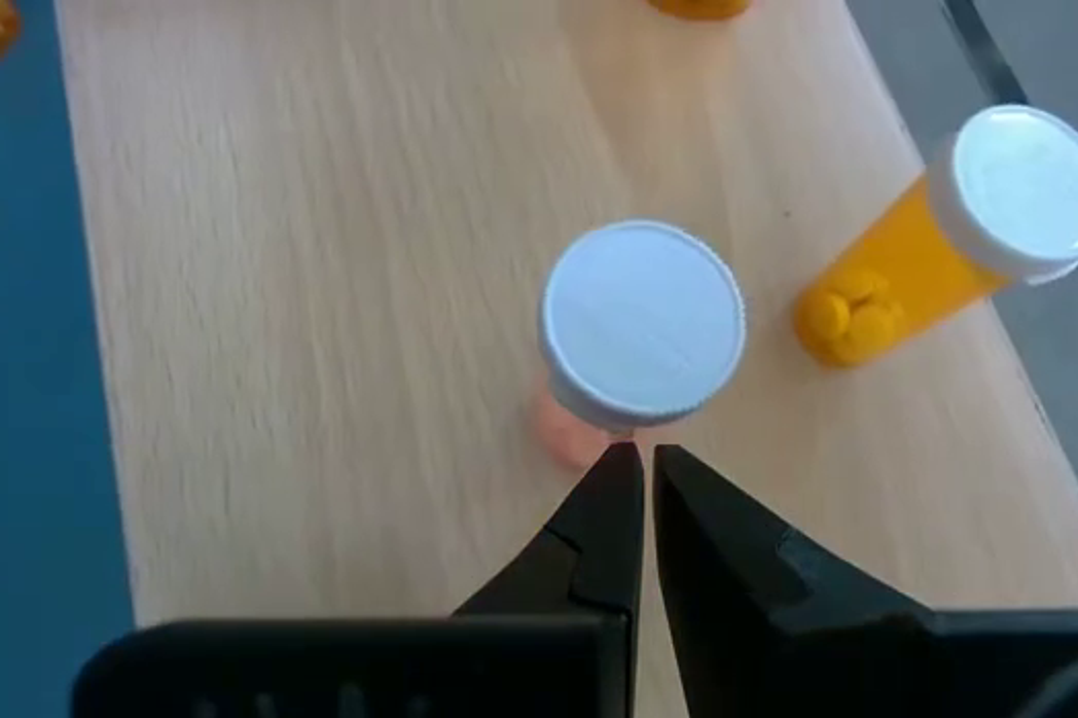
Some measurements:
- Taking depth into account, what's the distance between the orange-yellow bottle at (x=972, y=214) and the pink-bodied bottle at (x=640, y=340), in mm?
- ~55 millimeters
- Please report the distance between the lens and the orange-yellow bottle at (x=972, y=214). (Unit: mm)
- ~98 millimeters
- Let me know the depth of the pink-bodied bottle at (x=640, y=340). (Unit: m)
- ~0.084 meters
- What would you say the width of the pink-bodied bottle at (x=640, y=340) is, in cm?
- ~2.7 centimeters
